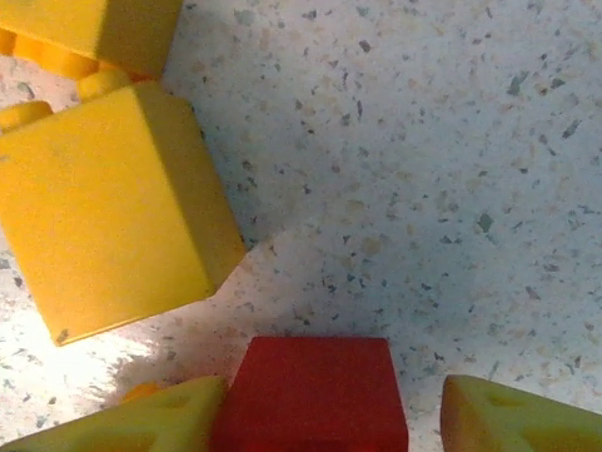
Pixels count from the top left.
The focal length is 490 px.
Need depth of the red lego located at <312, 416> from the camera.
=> Approximately 8.2 centimeters.
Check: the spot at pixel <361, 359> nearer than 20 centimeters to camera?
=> Yes
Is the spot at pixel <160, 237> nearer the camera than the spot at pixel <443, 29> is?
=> Yes
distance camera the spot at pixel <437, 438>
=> Roughly 12.2 centimeters from the viewpoint.
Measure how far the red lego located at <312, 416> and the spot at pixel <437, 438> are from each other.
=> I'd say 5.6 centimeters.
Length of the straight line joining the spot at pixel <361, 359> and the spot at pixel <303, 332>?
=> roughly 2.1 centimeters
